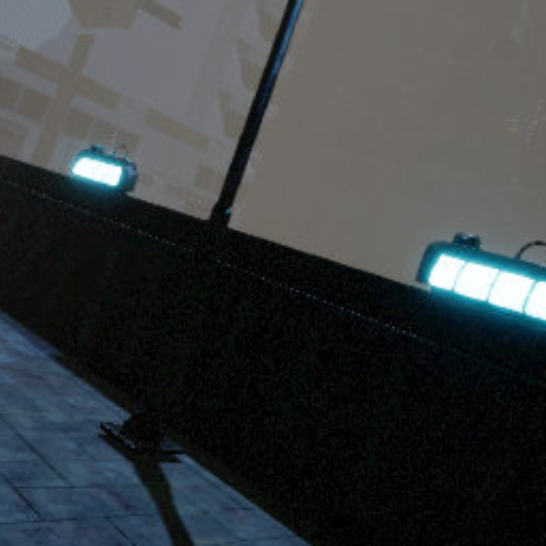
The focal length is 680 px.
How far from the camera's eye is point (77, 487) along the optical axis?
15.6 feet

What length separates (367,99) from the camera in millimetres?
76184

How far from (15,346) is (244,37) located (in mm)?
71074

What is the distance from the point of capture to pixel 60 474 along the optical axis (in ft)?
16.0

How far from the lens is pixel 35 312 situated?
29.4 ft

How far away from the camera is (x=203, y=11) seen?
6939cm

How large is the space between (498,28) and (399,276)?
2760 centimetres

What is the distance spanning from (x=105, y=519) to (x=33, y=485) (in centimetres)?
54

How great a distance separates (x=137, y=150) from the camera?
6875 cm

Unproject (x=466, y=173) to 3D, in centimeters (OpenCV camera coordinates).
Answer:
(1949, -1018, 6668)

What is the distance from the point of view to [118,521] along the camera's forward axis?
14.7 ft

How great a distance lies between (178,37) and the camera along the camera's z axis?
224ft

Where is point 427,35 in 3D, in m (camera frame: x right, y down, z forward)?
(18.08, -27.84, 76.13)

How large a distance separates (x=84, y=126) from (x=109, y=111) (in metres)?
2.89

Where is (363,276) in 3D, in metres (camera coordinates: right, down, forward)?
(0.79, 0.00, 5.79)

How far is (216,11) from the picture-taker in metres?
70.4
